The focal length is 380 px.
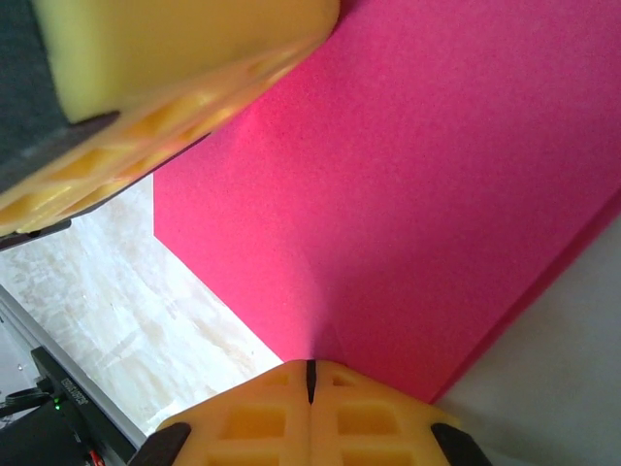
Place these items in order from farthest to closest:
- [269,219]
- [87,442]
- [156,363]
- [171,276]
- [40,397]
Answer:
[40,397], [87,442], [156,363], [171,276], [269,219]

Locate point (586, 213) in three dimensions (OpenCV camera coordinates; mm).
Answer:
(34, -3, 47)

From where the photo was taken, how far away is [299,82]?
66 mm

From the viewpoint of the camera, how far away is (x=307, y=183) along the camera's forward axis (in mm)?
73

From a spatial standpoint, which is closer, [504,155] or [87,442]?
[504,155]

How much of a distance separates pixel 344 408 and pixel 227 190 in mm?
53

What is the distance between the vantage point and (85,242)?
176 mm

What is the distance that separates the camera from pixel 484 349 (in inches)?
2.46

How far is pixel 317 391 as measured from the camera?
2.90 inches

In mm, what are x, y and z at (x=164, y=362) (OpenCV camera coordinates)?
(-63, 54, 164)

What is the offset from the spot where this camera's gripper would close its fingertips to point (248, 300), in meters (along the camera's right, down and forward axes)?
(-0.017, -0.019, 0.008)

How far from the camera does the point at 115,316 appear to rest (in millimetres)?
185

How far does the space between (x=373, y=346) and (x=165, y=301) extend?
92 millimetres

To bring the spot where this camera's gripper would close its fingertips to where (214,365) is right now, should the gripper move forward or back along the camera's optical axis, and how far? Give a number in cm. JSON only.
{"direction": "forward", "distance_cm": 3.9}

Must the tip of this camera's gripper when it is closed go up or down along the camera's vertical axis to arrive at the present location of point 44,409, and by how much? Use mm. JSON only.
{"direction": "down", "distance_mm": 105}

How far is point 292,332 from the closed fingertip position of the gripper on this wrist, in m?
0.01

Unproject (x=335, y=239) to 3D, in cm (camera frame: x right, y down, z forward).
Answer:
(0.5, 0.0, 7.4)

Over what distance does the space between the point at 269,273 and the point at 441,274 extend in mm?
43

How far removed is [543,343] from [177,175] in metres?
0.09

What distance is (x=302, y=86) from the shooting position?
0.07 m

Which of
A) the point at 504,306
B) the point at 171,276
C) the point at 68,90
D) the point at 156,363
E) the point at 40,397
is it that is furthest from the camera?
the point at 40,397

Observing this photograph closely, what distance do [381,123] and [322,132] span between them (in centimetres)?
1.2

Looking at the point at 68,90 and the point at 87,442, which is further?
the point at 87,442

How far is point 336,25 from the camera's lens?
0.189ft

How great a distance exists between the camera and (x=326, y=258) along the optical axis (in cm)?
7.7

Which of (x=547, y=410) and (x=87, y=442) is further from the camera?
(x=87, y=442)
